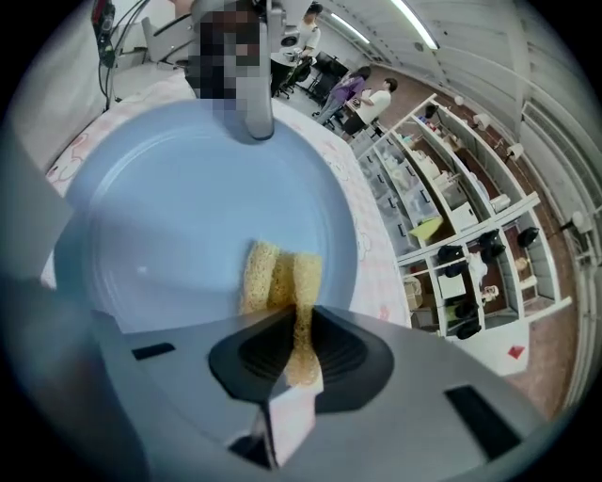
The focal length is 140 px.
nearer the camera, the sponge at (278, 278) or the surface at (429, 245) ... sponge at (278, 278)
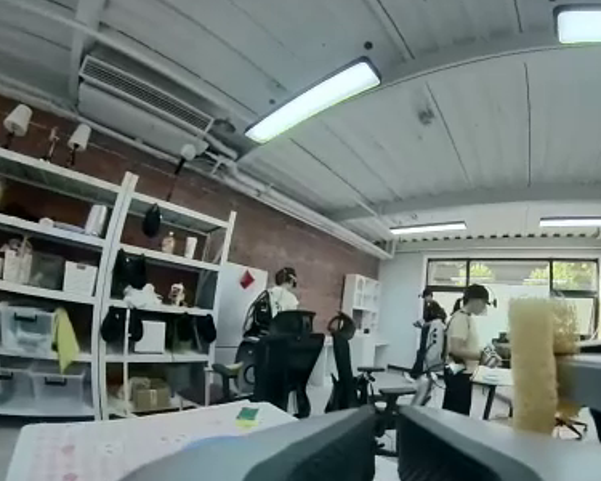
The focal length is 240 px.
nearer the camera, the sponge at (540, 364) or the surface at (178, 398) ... sponge at (540, 364)
